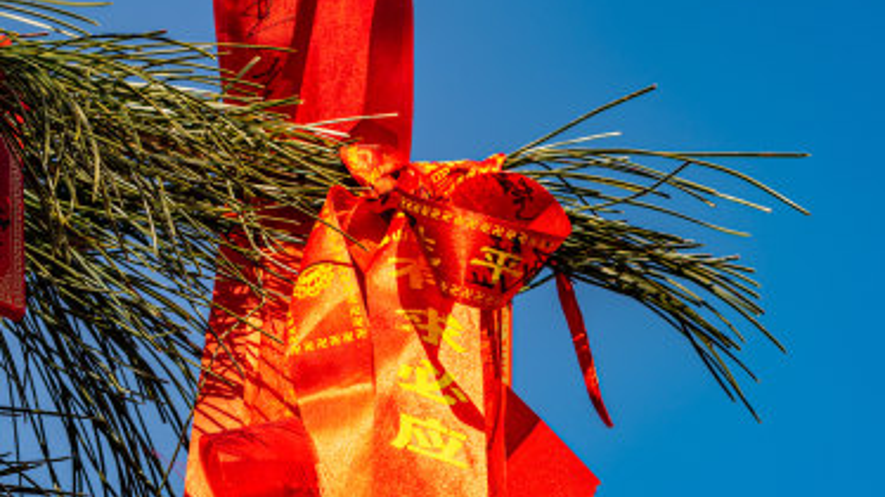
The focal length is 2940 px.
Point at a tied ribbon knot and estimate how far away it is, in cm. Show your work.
Position in the image: (467, 221)
Edges: (341, 150), (545, 263)
Size in pixels = √((545 - 341)² + (263 - 150)²) = 233 px
Physical size ≈ 12.0 cm
Distance = focal length × physical size / size in pixels = 2940 × 12.0 / 233 = 151.4 cm
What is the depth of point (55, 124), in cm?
141.3
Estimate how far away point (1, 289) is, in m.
1.38
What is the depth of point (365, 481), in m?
1.49
